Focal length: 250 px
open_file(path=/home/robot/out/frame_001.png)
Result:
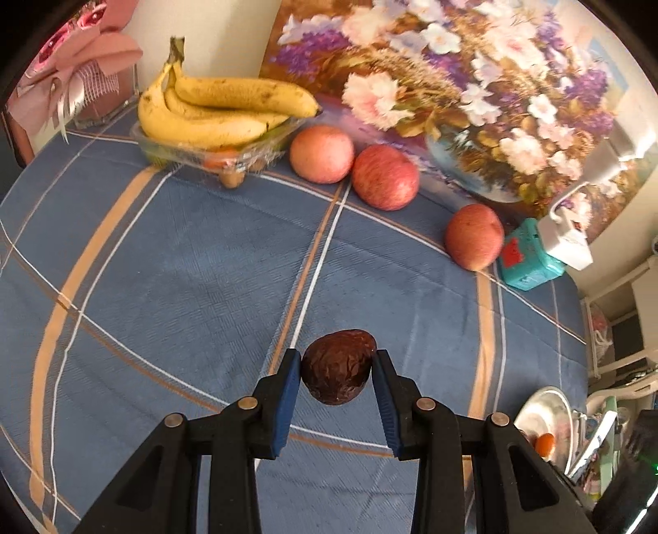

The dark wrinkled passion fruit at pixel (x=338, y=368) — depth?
About 11.1 centimeters
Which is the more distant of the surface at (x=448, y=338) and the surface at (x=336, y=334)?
The surface at (x=448, y=338)
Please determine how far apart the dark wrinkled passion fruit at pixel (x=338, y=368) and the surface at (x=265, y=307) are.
About 11.1 centimeters
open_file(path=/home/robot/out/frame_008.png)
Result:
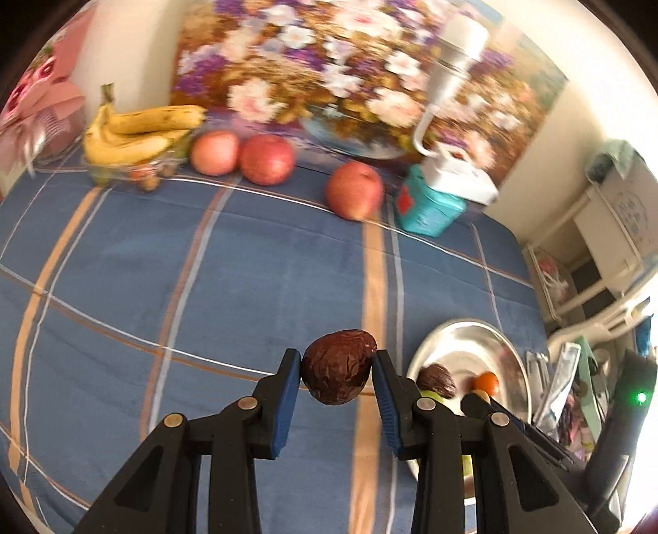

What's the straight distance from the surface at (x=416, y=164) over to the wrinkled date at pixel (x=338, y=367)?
About 33.7 centimeters
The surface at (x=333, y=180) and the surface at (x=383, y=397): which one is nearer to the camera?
The surface at (x=383, y=397)
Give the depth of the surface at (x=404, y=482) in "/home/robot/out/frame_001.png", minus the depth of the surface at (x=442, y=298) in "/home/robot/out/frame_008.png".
-15.0 centimeters
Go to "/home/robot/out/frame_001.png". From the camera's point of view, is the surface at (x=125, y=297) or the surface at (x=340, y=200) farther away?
The surface at (x=340, y=200)
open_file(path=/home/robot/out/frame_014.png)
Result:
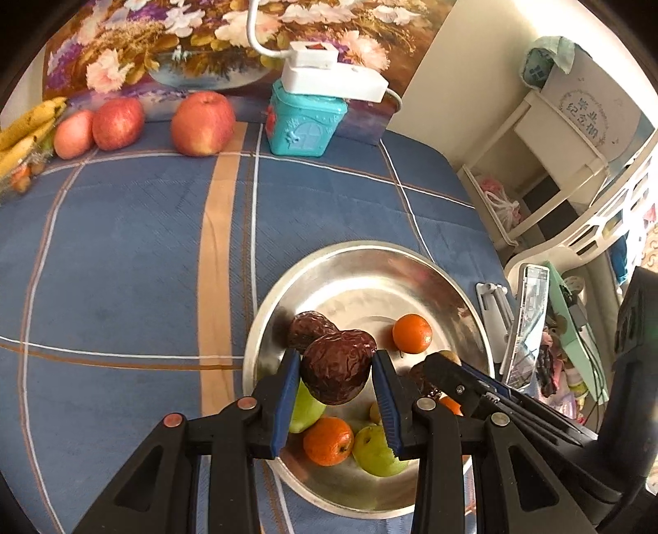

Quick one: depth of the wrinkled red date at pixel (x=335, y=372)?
About 11.0 centimeters
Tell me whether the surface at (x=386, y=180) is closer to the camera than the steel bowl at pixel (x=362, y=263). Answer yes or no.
No
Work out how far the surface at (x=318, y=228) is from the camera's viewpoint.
About 23.5 centimeters
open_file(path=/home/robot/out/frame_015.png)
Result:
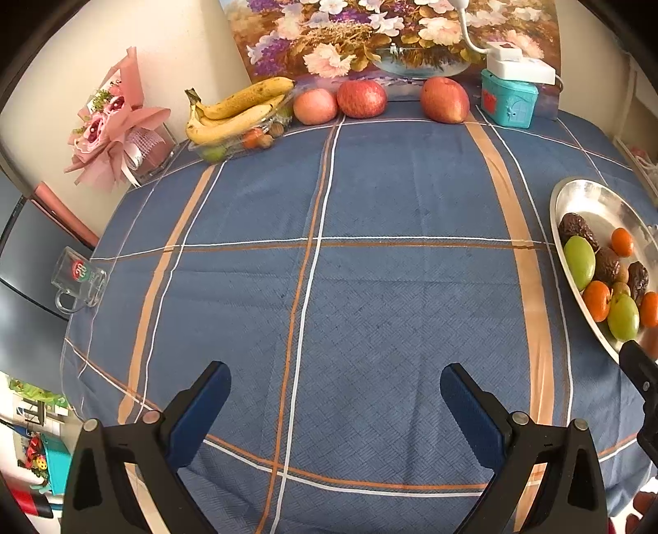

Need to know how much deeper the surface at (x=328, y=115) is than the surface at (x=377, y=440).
About 17.7 centimeters
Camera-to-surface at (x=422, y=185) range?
About 24.5 centimeters
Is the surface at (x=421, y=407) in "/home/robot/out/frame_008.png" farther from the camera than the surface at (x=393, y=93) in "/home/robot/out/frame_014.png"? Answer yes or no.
No
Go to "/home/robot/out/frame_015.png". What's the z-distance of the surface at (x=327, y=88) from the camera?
About 34.7 centimeters
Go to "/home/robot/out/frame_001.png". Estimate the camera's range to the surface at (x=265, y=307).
About 20.3 centimeters
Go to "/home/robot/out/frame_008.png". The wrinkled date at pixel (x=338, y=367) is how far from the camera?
About 11.0 centimeters
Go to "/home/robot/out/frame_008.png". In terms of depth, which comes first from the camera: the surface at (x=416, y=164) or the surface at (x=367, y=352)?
The surface at (x=367, y=352)
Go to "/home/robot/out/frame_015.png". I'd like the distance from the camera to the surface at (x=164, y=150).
About 46.3 centimeters
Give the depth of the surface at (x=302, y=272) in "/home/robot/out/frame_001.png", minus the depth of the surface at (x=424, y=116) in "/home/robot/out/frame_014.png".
-16.5 centimeters
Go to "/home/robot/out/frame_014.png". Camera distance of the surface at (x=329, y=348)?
About 11.5 centimeters
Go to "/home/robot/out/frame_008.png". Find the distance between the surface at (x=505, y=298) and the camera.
About 38.3 centimeters
